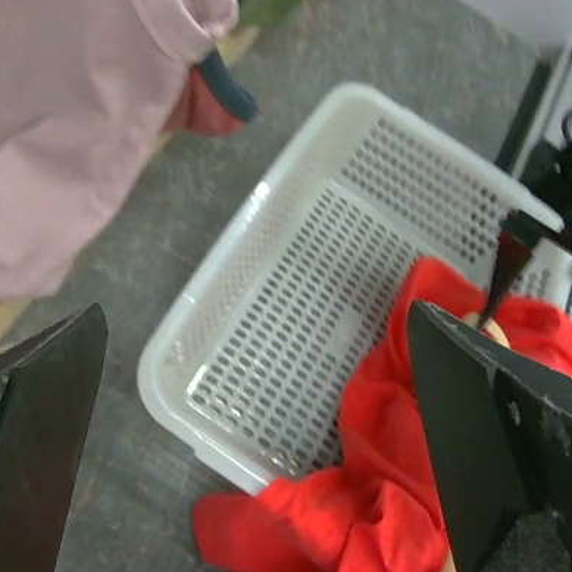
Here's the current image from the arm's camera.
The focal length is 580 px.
> Measured directly from the gripper's fingertips, is the white basket seen at x=250, y=358 more than 0.15 meters away?
A: Yes
B: No
A
> Using the white basket seen at x=250, y=358 as the anchor, say whether the red garment seen at x=356, y=530 is right or left of it in the image.
A: left
B: right
B
> In the image, does the red garment seen at x=356, y=530 appear up or down from the white basket seen at x=250, y=358?
A: down
B: up
A
